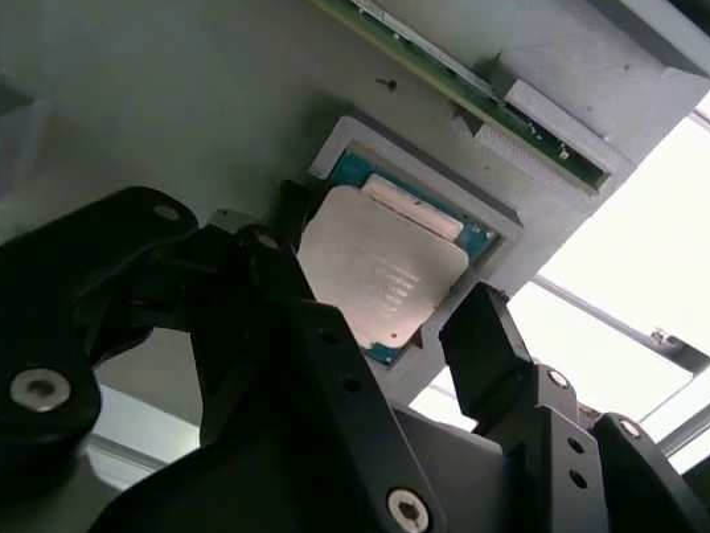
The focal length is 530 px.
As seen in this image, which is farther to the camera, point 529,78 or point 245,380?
point 529,78

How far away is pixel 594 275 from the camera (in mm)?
166

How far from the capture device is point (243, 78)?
13.5 cm

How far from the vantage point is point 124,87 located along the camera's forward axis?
0.137m

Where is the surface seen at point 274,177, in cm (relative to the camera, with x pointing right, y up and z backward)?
(-2.3, 2.5, -14.8)

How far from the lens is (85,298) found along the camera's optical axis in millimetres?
81

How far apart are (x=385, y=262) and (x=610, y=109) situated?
69mm

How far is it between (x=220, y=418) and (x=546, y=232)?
0.104 metres

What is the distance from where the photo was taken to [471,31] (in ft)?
0.415

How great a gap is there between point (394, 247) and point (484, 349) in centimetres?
3.5

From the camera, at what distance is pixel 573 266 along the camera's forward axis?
0.540ft

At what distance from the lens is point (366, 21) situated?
0.107 m

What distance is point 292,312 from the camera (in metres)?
0.091

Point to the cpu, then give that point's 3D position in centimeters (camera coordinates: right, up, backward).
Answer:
(388, 271), at (0.9, -0.1, -14.4)

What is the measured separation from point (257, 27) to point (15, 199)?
9.0 cm

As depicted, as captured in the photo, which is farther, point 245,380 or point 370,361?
point 370,361

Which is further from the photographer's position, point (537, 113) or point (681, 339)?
point (681, 339)

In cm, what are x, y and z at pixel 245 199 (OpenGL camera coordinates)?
(-3.2, 1.9, -15.1)
